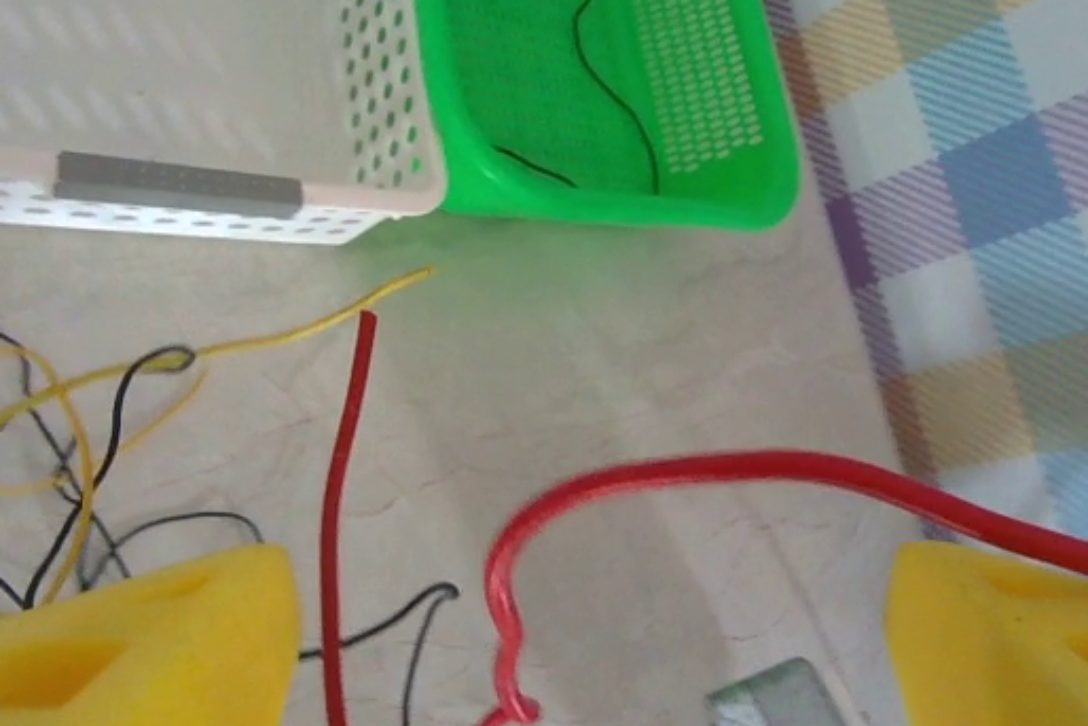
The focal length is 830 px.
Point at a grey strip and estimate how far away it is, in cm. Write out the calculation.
Pixel: (85, 176)
Edges: (57, 174), (301, 197)
Apparent size = sqrt((301 - 57)^2 + (197 - 174)^2) = 245 px
Physical size: about 7.8 cm
Distance = focal length * physical size / apparent size = 830 * 7.8 / 245 = 26.4 cm
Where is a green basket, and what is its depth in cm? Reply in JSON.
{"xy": [600, 60], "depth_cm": 57.2}
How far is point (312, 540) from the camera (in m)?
0.35
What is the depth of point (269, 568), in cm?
8.6
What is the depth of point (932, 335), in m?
0.73
